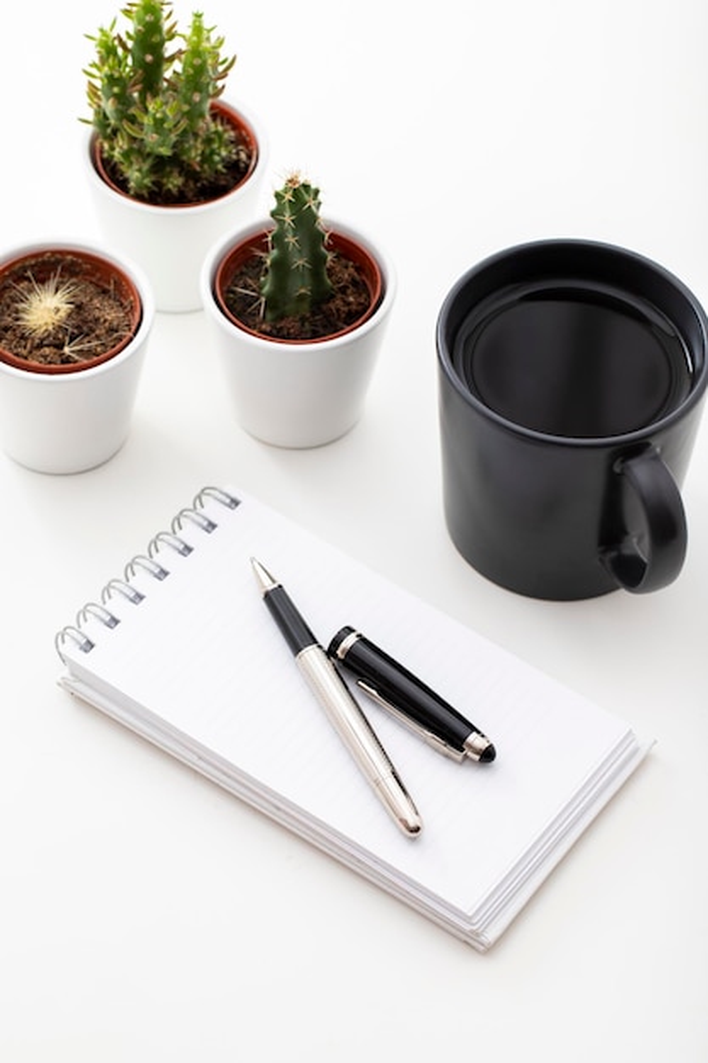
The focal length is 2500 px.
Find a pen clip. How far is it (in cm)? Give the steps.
Pixel: (413, 724)
Edge pixels: (357, 681), (462, 759)
Apparent size = √((462 − 357)² + (759 − 681)²) = 131 px
Physical size ≈ 4.2 cm
Depth = focal length × physical size ÷ apparent size = 2500 × 4.2 ÷ 131 = 80.2 cm
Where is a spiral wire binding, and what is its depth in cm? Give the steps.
Pixel: (146, 566)
Edge pixels: (58, 652), (226, 491)
Apparent size = √((226 − 58)² + (652 − 491)²) = 233 px
Physical size ≈ 7.9 cm
Depth = focal length × physical size ÷ apparent size = 2500 × 7.9 ÷ 233 = 84.8 cm
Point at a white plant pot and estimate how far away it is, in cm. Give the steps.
Pixel: (297, 369)
Edge pixels: (260, 221), (320, 445)
Apparent size = √((320 − 260)² + (445 − 221)²) = 232 px
Physical size ≈ 8.1 cm
Depth = focal length × physical size ÷ apparent size = 2500 × 8.1 ÷ 232 = 87.3 cm
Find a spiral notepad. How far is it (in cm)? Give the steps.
Pixel: (286, 742)
Edge pixels: (107, 584), (576, 834)
Apparent size = √((576 − 107)² + (834 − 584)²) = 531 px
Physical size ≈ 17.5 cm
Depth = focal length × physical size ÷ apparent size = 2500 × 17.5 ÷ 531 = 82.4 cm
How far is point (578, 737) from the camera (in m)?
0.821
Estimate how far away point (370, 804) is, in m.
0.802
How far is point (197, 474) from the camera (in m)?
0.897
